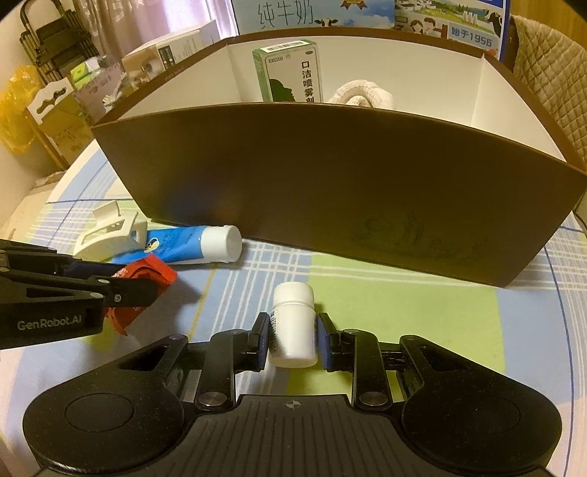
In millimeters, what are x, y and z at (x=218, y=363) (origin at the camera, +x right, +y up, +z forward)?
(-22, -32, 75)

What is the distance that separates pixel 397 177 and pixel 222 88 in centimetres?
30.7

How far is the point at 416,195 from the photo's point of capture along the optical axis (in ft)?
0.434

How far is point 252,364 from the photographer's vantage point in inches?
3.74

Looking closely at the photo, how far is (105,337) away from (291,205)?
0.189 meters

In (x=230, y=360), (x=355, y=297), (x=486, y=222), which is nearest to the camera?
(x=230, y=360)

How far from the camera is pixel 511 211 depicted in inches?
4.43

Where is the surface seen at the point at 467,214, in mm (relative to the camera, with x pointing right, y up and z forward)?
(96, 22, 128)

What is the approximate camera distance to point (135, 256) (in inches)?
8.83

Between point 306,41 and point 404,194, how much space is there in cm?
19.1

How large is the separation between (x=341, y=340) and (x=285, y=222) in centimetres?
10.7

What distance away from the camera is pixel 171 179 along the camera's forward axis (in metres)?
0.187

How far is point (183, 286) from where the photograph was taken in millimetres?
207

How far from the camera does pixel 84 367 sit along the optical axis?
0.170m

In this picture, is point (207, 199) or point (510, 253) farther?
point (207, 199)

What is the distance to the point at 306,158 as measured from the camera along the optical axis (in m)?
0.137

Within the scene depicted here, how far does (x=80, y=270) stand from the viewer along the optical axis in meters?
0.147

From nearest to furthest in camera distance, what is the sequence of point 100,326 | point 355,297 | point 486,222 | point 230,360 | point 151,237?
point 230,360, point 100,326, point 486,222, point 355,297, point 151,237

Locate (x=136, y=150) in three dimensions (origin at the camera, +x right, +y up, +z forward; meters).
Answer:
(-0.116, 0.077, 0.169)

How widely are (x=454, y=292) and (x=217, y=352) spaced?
6.61 inches

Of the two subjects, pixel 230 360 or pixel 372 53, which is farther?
pixel 372 53

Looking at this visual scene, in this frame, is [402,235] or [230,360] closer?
[230,360]

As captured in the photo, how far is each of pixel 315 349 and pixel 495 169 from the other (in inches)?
4.87
